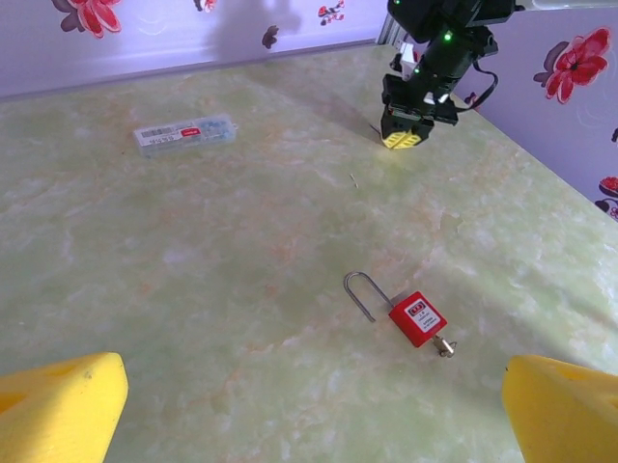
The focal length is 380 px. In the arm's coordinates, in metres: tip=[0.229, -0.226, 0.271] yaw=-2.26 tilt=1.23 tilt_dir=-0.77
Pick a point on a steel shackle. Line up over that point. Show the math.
Steel shackle: pixel (378, 289)
Where the gripper would land: below the image
Offset right in the image ~ 0.127 m
Offset up in the image ~ 0.187 m
Image right, in the arm's axes = (cos(yaw), sin(yaw)) = (cos(-2.26), sin(-2.26)) = (-0.636, -0.772)
Image up, in the arm's axes = (-sin(yaw), cos(yaw)) = (0.772, -0.636)
Move = offset right * image right + offset up * image up = 0.127 * (-0.636, -0.772) + 0.187 * (0.772, -0.636) = (0.064, -0.217) m
Goal = tip + move = (0.229, -0.226) + (0.064, -0.217) = (0.293, -0.443) m
Length of the move = sqrt(0.064**2 + (-0.217)**2) = 0.226 m
Lined up already (within 0.02 m)? 0.226 >= 0.02, so no
